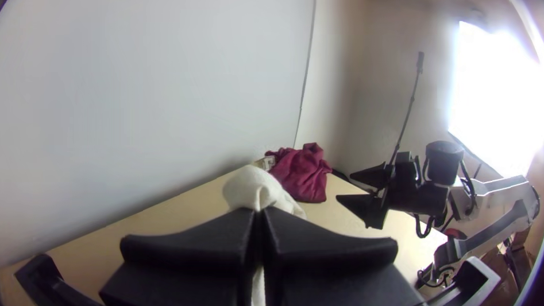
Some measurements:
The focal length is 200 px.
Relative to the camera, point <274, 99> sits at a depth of 0.86 m.
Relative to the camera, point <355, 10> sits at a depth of 1.13 m.
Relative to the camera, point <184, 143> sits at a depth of 0.59 m.
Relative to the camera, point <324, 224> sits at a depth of 0.49 m.
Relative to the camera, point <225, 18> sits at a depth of 0.50 m.
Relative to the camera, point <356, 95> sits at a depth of 1.64 m.
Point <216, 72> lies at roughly 0.58 m from the camera.
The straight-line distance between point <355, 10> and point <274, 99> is 1.11 m.
